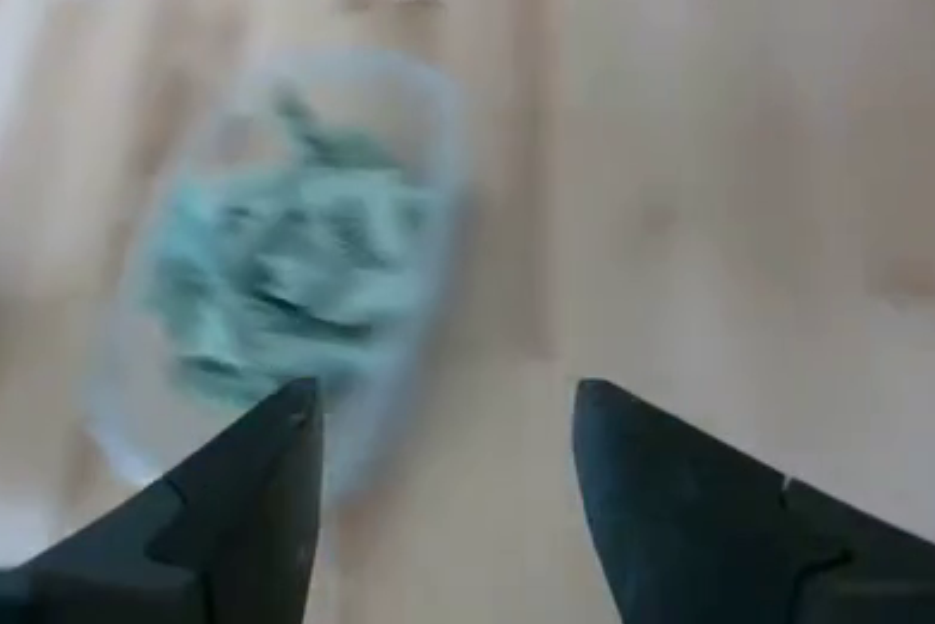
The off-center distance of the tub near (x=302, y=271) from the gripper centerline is 3.3 cm left.
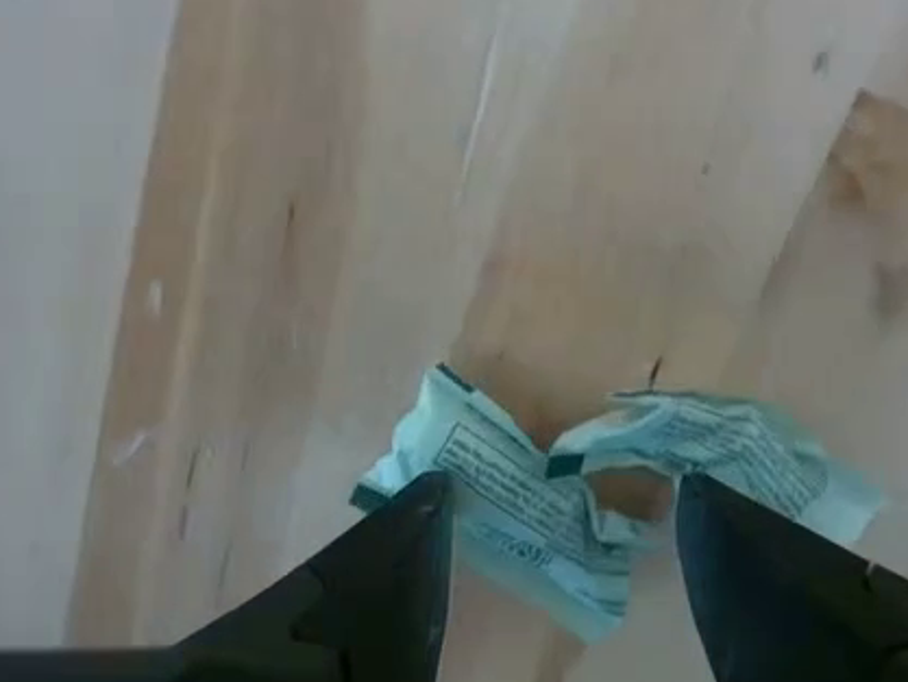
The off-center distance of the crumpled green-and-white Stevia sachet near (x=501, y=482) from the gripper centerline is 1.0 cm left.
